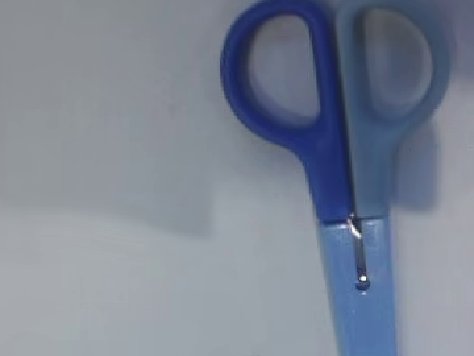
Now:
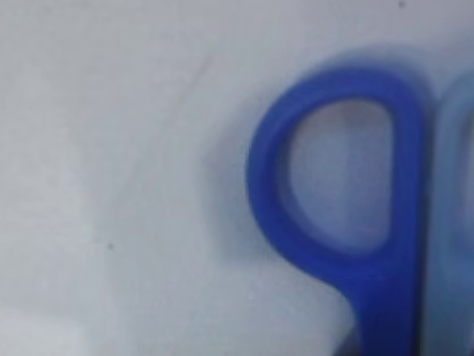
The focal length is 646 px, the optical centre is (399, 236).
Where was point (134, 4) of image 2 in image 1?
out of view
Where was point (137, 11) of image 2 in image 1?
out of view
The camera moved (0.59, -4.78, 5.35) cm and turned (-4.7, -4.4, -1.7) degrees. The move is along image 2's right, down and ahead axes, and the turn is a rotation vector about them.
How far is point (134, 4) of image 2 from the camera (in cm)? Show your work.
Same point in image 1: out of view, so can't triangulate
Depth by eye ≈ 9.4 cm
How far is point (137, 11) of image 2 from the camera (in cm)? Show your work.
Same point in image 1: out of view, so can't triangulate
Depth by eye ≈ 9.4 cm
